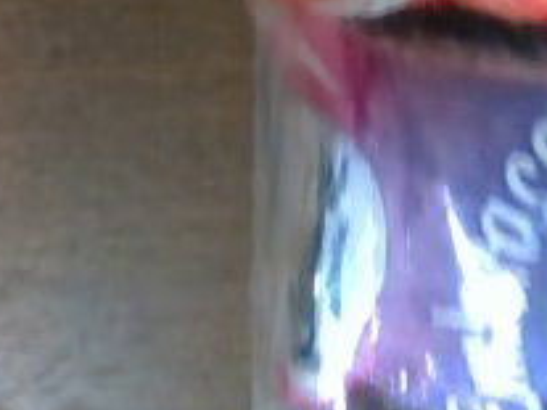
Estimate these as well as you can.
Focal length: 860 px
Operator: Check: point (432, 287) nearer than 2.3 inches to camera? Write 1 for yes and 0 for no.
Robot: 0
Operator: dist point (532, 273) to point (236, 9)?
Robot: around 3.1 inches
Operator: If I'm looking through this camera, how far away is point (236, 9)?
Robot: around 6.1 inches
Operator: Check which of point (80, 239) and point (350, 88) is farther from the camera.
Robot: point (80, 239)
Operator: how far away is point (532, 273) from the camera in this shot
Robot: around 3.9 inches
